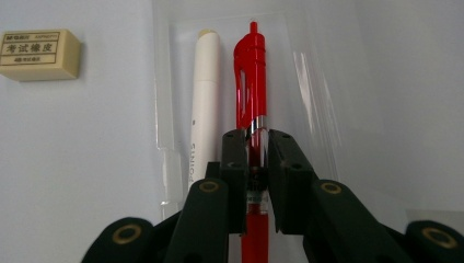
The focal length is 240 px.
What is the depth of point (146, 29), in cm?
13.3
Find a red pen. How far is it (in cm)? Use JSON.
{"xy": [250, 50], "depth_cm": 9.6}
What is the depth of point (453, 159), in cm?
11.5
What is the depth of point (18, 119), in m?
0.122
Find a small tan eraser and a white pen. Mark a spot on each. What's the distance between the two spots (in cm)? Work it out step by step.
Small tan eraser: at (41, 52), depth ≈ 11.6 cm
White pen: at (205, 106), depth ≈ 10.9 cm
Difference in the image plane ≈ 8.6 cm
Depth difference = 11.6 - 10.9 = 0.7 cm
Total distance = √(difference in the image plane² + depth difference²) = √(8.6² + 0.7²) = 8.6 cm
